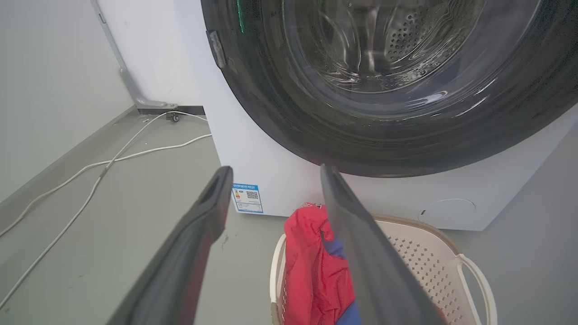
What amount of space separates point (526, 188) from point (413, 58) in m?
0.642

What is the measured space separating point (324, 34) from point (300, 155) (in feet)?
0.649

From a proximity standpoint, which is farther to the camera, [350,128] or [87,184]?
[87,184]

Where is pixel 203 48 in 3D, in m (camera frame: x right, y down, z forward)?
(-0.124, -0.158, 0.327)

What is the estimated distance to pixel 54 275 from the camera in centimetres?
52.2

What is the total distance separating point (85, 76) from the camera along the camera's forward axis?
0.842 meters

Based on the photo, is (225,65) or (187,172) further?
(187,172)

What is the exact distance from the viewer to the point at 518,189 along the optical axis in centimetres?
41.6

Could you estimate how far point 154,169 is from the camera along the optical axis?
825 mm

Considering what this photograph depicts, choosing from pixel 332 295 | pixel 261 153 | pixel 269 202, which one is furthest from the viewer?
pixel 269 202

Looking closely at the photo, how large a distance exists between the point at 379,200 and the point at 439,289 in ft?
0.616

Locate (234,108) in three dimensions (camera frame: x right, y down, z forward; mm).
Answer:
(-94, -83, 390)

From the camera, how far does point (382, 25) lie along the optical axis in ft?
1.063

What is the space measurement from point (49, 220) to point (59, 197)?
10.4 centimetres

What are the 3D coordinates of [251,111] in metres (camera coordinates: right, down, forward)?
(-0.057, -0.069, 0.353)

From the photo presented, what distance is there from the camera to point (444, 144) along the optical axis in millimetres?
329

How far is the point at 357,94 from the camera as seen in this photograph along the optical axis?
38.0 cm

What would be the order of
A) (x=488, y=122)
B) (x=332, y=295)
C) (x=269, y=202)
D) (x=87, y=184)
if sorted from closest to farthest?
(x=488, y=122)
(x=332, y=295)
(x=269, y=202)
(x=87, y=184)

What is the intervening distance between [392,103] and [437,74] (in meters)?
0.079

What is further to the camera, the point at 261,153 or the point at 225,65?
the point at 261,153

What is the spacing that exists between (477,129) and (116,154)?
1.162 metres

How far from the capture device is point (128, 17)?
0.879 metres

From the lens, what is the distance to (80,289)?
49.4 cm
